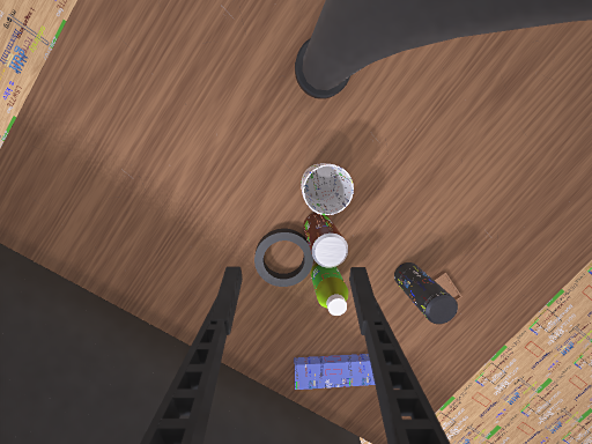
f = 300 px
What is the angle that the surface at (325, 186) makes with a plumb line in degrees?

approximately 90°

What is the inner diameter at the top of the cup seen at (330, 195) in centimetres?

approximately 7.2 centimetres

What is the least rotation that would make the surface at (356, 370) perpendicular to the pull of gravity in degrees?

approximately 0°

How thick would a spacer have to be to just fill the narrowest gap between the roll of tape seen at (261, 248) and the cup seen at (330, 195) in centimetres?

approximately 6.5 centimetres

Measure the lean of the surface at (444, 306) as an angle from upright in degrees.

approximately 90°

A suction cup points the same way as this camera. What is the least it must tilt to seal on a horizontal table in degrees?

approximately 16°

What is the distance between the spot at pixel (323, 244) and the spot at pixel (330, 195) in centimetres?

approximately 13.6 centimetres

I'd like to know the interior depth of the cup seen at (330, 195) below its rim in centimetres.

approximately 8.6 centimetres

